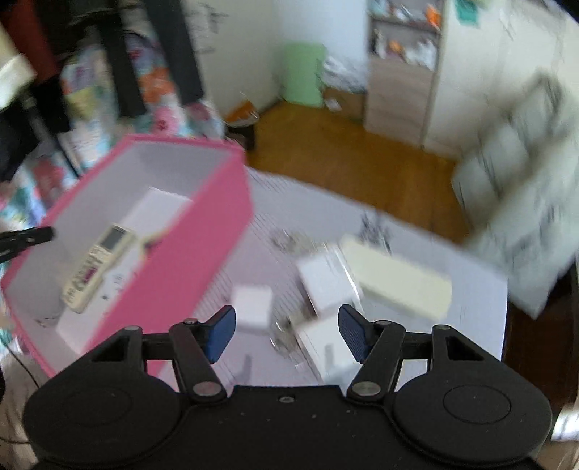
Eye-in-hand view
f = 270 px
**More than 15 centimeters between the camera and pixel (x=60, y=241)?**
Yes.

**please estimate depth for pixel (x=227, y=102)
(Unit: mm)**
The depth is 1722 millimeters.

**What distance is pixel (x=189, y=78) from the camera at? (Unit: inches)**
Around 29.3 inches.

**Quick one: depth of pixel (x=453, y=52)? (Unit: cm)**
Around 108.0 centimeters.

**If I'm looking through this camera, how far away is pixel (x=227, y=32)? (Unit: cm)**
135.9 centimeters.

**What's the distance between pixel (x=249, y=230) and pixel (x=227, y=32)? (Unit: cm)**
approx 180.7 centimeters

